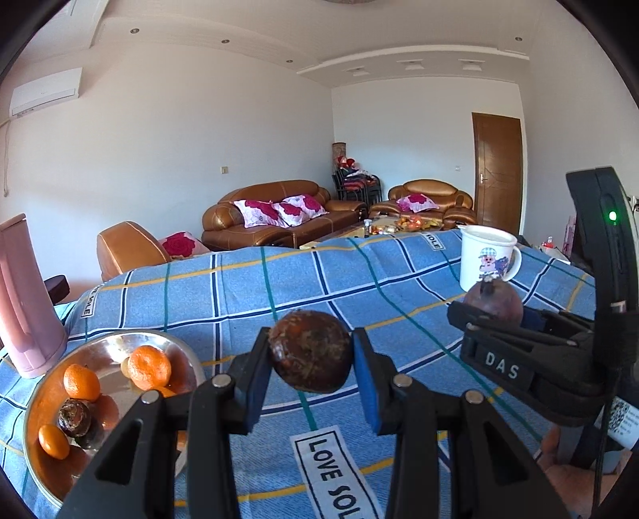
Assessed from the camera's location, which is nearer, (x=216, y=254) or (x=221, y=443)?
(x=221, y=443)

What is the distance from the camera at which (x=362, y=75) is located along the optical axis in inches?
125.36

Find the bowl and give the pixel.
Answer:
(40, 399)

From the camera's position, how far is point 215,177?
2.520m

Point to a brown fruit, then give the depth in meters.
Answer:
[310,350], 0.101 meters

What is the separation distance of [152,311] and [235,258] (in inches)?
6.04

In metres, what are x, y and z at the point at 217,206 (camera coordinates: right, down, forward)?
(-1.030, -0.724, 2.439)

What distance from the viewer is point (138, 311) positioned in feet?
0.962

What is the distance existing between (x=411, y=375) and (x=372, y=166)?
14.606 ft

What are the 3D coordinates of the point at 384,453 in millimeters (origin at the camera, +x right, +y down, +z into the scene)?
(52, 129, 134)

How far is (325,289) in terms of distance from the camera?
354 millimetres

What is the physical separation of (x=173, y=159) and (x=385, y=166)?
339.1 cm

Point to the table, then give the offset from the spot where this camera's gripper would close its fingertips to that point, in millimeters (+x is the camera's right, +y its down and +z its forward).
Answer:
(279, 279), offset (-48, -25, 219)

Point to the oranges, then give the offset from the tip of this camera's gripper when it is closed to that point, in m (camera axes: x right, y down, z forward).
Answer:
(149, 367), offset (-0.156, 0.055, 0.053)

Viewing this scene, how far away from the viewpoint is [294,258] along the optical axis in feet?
1.193

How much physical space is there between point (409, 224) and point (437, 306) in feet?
5.848

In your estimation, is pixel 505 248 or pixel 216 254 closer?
pixel 505 248

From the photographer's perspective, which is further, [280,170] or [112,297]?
[280,170]

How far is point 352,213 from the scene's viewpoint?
3.222 m

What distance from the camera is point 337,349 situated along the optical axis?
105 millimetres

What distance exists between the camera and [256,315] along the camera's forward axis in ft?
1.047
